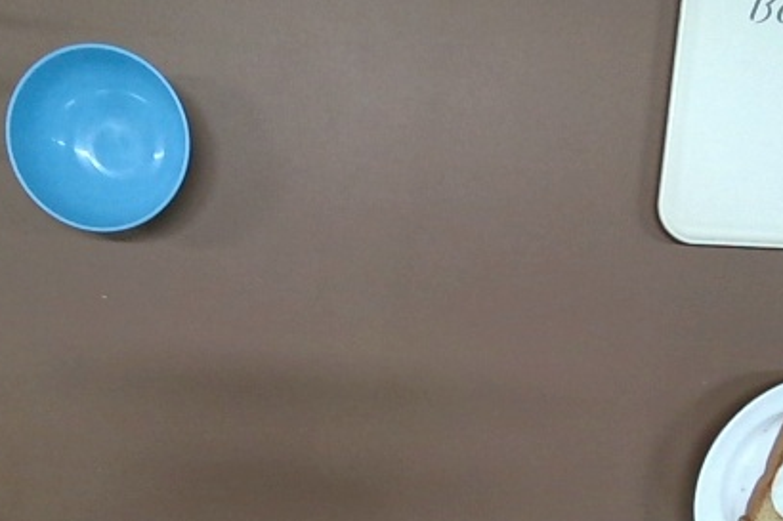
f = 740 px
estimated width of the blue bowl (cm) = 13
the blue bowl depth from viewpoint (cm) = 58
